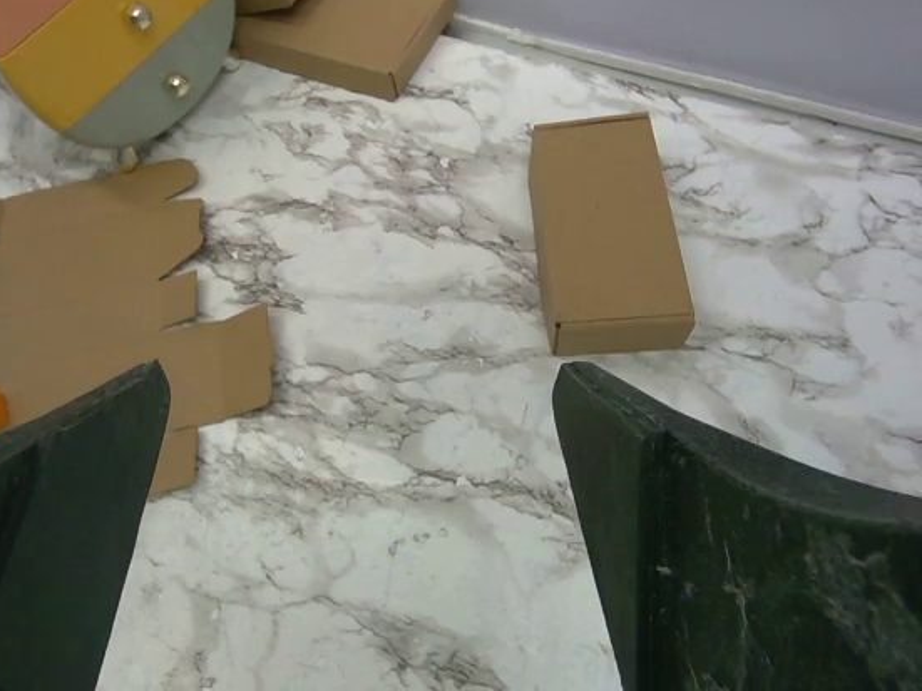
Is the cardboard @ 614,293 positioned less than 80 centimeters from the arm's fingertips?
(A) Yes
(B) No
(A) Yes
